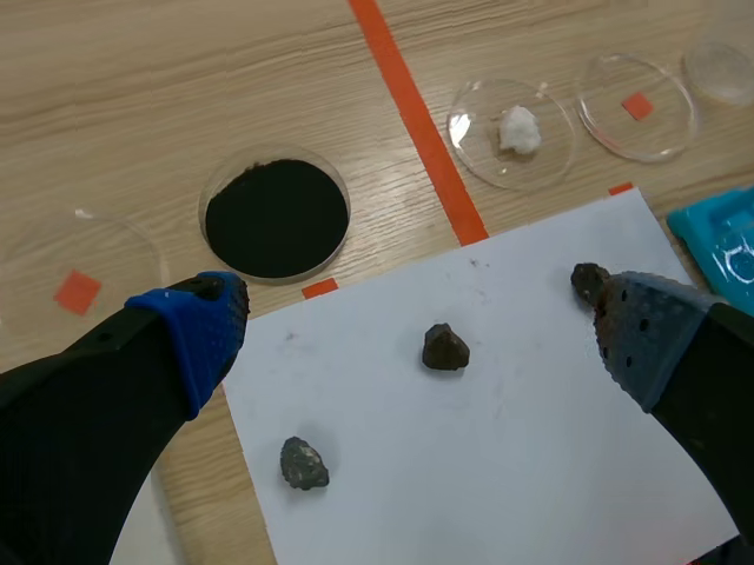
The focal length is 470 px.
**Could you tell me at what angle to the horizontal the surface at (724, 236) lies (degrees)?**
4°

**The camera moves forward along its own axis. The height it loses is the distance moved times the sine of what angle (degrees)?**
70°

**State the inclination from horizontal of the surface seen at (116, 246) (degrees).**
0°

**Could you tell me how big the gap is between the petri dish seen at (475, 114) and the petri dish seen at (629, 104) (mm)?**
10mm

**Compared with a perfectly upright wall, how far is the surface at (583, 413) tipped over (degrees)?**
90°

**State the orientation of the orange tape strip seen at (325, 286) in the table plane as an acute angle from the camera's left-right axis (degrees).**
25°

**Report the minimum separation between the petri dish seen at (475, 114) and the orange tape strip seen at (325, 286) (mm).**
120mm

